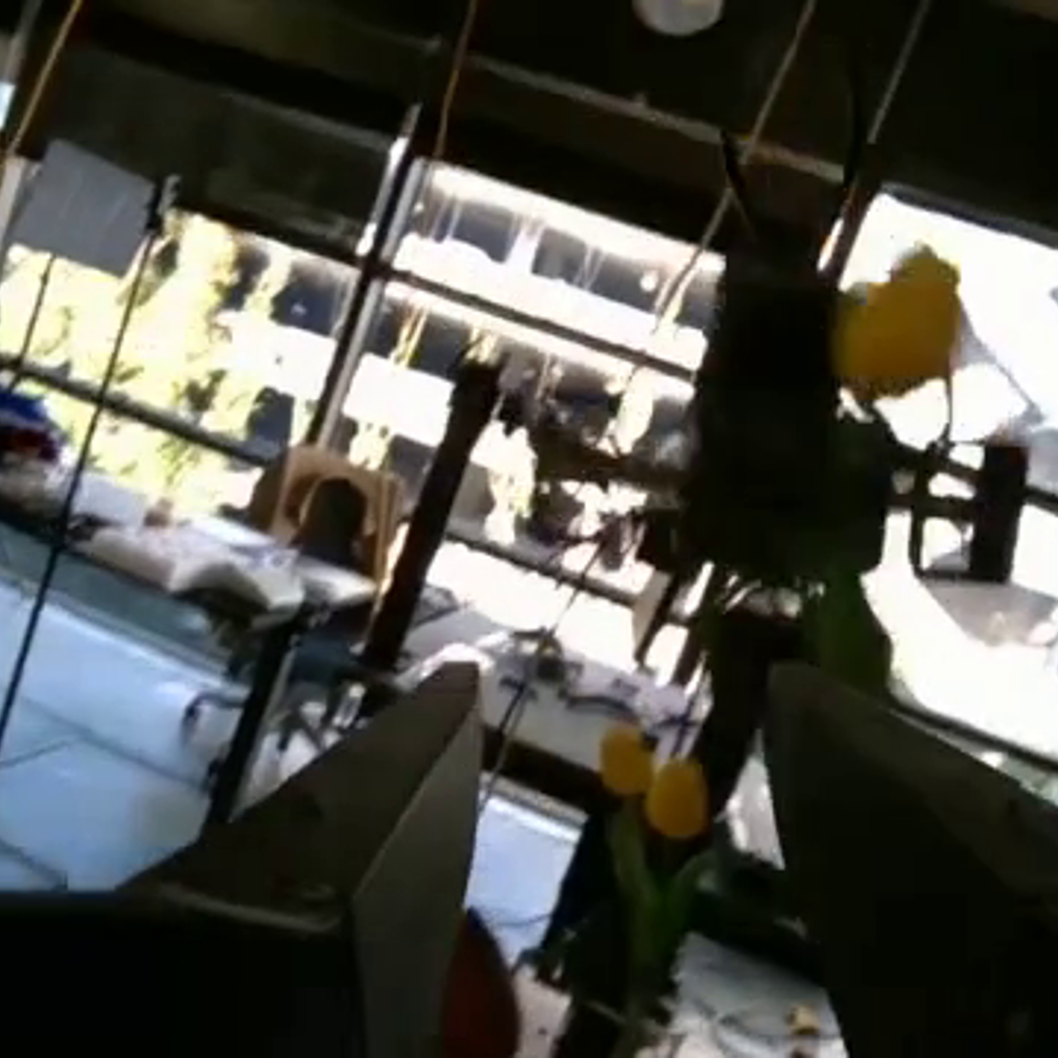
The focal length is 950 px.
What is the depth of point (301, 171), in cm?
349.2
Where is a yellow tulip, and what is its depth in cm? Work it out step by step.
Position in the image: (677, 794)
Opposite edges: (675, 759), (675, 839)
Size in the image = 839 - 759 = 80 px
Physical size ≈ 5.4 cm
Depth = focal length * physical size / size in the image = 950 * 5.4 / 80 = 64.1 cm
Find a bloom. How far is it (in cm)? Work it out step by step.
Position in the image: (900, 333)
Opposite edges: (896, 265), (896, 395)
Size in the image = 395 - 265 = 130 px
Physical size ≈ 4.7 cm
Depth = focal length * physical size / size in the image = 950 * 4.7 / 130 = 34.3 cm
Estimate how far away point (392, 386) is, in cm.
353.8
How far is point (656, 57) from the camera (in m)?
3.216
